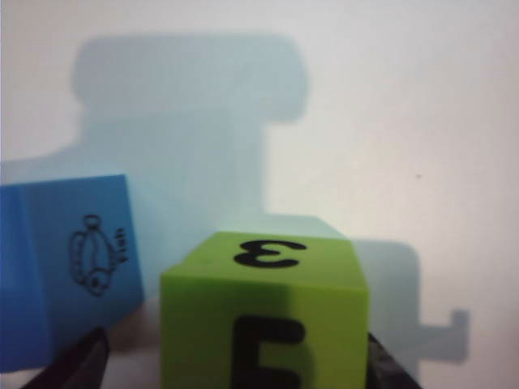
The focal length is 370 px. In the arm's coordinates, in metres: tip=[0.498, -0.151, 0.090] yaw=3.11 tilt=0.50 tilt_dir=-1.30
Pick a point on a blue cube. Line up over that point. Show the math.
Blue cube: at (68, 262)
Spot straight below the gripper: (230, 342)
Gap right in the image ≈ -0.047 m
Gap up in the image ≈ 0.018 m
Image right, in the arm's axes = (cos(yaw), sin(yaw)) = (cos(3.11), sin(3.11)) = (-1.000, 0.032)
Image up, in the arm's axes = (-sin(yaw), cos(yaw)) = (-0.032, -1.000)
Move = gap right × image right + gap up × image up = -0.047 × (-1.000, 0.032) + 0.018 × (-0.032, -1.000) = (0.046, -0.020) m
New position = tip + move = (0.498, -0.151) + (0.046, -0.020) = (0.544, -0.171) m
Distance to move = √(0.046² + (-0.020)²) = 0.050 m
Lined up before moving (within 0.02 m)? 0.050 ≥ 0.02, so no
